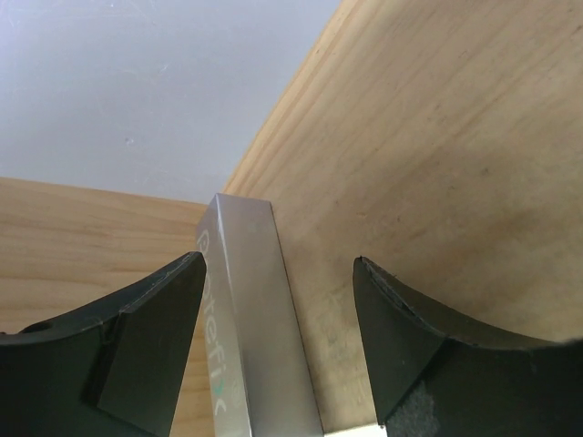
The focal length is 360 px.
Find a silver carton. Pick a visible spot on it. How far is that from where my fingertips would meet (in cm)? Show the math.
Where the fingertips would meet: at (277, 263), depth ≈ 14.9 cm
Silver carton: at (260, 319), depth ≈ 19.1 cm
Ahead = object depth − fingertip depth = 19.1 − 14.9 = 4.2 cm
Right of the fingertips ≈ -1.1 cm
Down from the fingertips ≈ 3.4 cm
Distance = √(ahead² + right² + down²) = √(4.2² + (-1.1)² + 3.4²) = 5.5 cm
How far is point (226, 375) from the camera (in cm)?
18.0
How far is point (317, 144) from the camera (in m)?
0.200
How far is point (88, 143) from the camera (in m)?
0.343
